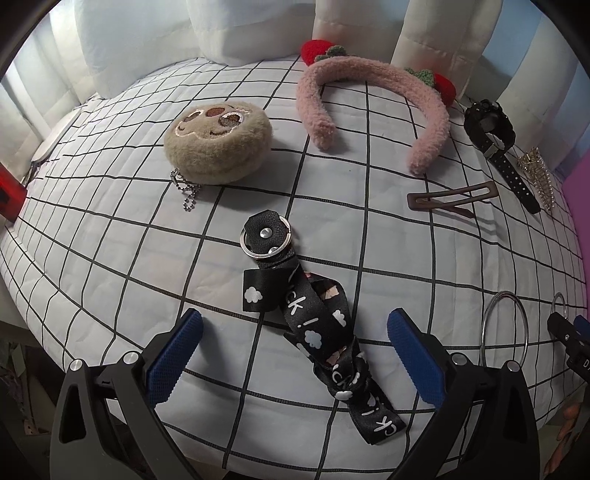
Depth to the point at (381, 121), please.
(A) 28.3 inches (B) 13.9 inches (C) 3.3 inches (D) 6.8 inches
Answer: (D)
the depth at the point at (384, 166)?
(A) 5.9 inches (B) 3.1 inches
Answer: (A)
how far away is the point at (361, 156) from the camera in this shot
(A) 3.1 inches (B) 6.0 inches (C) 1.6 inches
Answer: (B)
